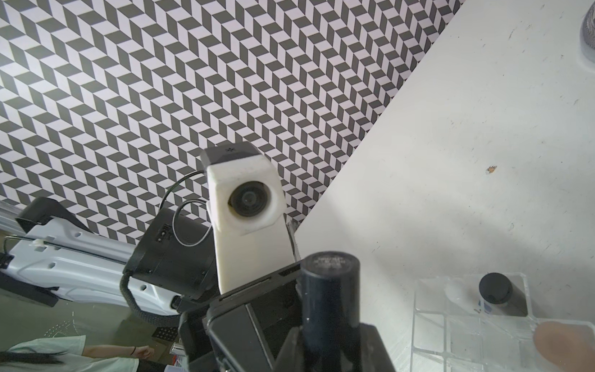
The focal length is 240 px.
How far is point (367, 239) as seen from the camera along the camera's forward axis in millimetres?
370

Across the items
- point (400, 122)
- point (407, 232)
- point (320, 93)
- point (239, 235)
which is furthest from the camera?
point (320, 93)

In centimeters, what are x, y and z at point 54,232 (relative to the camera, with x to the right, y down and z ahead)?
(-26.1, 4.8, 28.4)

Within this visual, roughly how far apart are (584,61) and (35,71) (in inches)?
30.85

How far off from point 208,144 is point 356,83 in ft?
1.176

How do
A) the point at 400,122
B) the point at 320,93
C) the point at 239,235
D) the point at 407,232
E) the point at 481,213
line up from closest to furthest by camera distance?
the point at 239,235
the point at 481,213
the point at 407,232
the point at 400,122
the point at 320,93

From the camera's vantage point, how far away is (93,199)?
551mm

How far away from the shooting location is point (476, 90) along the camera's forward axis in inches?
13.62

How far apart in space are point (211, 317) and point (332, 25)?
552 millimetres

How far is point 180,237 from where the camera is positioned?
0.678 feet

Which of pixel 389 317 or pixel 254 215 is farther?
pixel 389 317

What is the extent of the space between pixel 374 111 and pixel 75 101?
1.983 ft

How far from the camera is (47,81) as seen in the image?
1.527 ft

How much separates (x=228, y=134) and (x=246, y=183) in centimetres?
45.8

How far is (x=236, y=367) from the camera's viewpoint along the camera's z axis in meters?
0.107

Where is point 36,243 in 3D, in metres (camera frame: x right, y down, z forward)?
(-0.271, 0.057, 0.275)

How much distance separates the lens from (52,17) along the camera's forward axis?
0.437 meters

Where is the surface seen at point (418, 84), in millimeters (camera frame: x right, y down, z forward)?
(247, -191, 476)

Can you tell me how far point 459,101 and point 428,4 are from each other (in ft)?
0.996

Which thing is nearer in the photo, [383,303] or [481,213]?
[481,213]

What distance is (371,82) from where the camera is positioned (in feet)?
1.859

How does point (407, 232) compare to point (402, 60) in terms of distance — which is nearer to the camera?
point (407, 232)

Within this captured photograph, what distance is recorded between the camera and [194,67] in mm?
496
